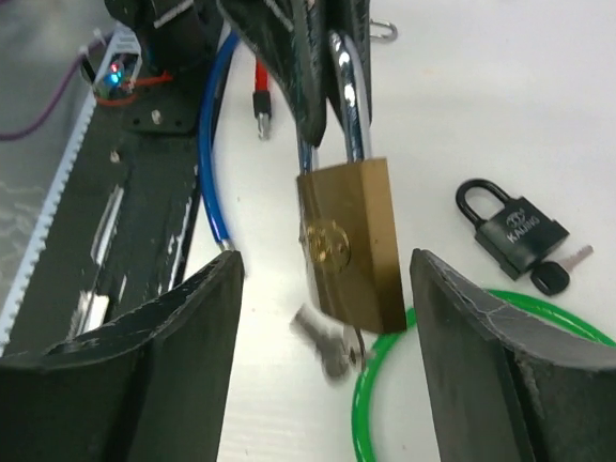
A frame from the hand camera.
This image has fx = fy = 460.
the brass padlock seen at (349, 236) separation from fingertips: 1.5 cm
left or right from the fingertips to the black padlock seen at (519, 234): right
end effector approach offset of the black padlock seen at (519, 234): 12.6 cm
